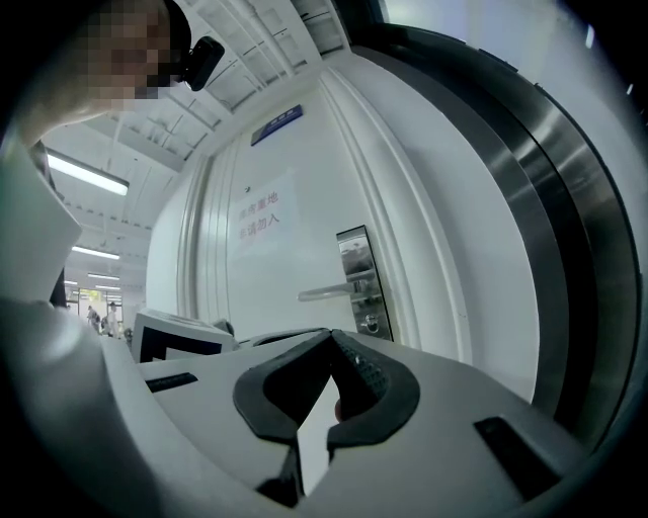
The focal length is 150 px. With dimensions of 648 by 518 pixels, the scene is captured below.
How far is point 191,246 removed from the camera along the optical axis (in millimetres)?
596

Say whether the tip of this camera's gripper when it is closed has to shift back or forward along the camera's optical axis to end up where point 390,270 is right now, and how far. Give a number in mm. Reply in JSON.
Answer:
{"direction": "forward", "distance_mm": 158}

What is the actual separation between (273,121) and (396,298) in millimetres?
855

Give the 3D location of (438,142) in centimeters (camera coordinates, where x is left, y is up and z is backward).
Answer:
(-26.4, 26.8, -25.7)

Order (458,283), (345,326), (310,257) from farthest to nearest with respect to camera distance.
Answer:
1. (310,257)
2. (345,326)
3. (458,283)

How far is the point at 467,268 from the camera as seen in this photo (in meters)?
0.21

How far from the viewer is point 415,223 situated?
24.1cm

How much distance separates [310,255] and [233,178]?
0.56 m

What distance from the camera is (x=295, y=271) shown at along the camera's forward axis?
0.38m

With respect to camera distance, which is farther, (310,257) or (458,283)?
(310,257)

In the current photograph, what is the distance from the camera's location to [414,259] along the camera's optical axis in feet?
0.78

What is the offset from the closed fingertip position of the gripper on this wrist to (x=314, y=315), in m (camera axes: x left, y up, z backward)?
(0.019, -0.081, -0.229)

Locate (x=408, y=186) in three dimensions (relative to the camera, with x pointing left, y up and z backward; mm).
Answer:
(-156, 132, -252)

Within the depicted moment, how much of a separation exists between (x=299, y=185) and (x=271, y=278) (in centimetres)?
28.0

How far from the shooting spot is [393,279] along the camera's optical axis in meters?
0.26

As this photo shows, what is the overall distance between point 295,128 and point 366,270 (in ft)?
1.97

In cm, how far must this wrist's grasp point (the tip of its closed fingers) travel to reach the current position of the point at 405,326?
20.9

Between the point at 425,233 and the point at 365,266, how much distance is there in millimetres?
132

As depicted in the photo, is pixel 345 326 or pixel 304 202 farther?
pixel 304 202

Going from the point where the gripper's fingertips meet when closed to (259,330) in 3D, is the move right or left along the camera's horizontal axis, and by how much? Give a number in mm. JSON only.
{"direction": "left", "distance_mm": 180}

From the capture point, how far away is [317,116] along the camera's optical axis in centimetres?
46.2

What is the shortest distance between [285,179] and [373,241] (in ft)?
1.13

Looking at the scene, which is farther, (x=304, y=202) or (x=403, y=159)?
(x=304, y=202)

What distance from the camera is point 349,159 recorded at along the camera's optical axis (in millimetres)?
372

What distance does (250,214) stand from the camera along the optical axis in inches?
19.07

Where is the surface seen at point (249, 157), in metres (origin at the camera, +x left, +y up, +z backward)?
(0.340, 0.444, -0.570)

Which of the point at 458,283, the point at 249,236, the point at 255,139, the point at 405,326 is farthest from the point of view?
the point at 255,139
